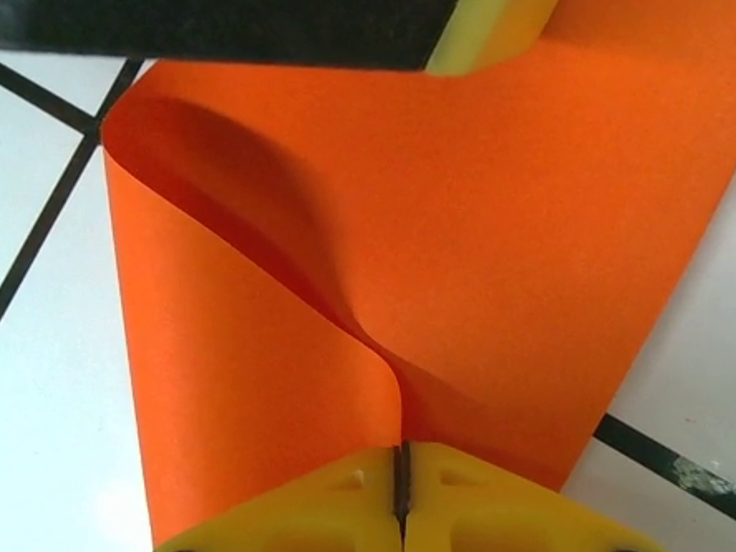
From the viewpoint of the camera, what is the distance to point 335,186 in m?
0.106

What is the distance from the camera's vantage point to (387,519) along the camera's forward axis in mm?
71

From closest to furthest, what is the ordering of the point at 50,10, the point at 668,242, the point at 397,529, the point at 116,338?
the point at 50,10
the point at 397,529
the point at 668,242
the point at 116,338

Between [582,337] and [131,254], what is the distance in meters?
0.075

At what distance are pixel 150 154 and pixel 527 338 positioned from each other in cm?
7.0

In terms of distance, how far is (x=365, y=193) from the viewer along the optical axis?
0.104 m

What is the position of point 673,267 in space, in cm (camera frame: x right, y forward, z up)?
(4.4, 9.3, 0.1)

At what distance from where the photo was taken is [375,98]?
10.5cm

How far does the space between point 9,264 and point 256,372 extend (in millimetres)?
59

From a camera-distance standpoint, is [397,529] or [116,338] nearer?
[397,529]

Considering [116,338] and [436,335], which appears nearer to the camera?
[436,335]

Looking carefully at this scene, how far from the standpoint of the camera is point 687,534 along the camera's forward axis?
0.090 metres

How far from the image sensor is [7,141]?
131 mm

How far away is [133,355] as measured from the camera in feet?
0.368

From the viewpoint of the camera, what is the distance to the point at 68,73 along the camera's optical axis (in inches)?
5.06

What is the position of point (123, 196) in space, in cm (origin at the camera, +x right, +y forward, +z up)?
(-4.2, 11.4, 1.4)

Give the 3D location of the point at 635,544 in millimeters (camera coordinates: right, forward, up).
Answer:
(26, 64, -26)

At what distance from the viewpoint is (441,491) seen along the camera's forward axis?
0.077 m

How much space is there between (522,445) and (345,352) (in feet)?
0.098

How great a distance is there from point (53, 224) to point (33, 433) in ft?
0.127

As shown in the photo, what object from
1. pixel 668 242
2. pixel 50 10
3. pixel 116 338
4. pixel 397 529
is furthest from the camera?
pixel 116 338

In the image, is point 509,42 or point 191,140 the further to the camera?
point 191,140
